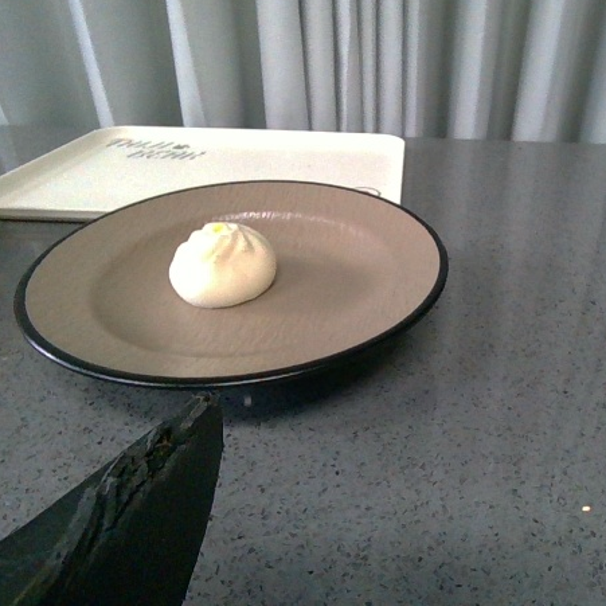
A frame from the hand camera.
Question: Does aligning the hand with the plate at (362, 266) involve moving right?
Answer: No.

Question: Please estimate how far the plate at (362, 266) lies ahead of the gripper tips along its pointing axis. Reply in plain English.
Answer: Looking down the gripper's axis, the fingertips are behind the plate at (362, 266) by 22.4 cm.

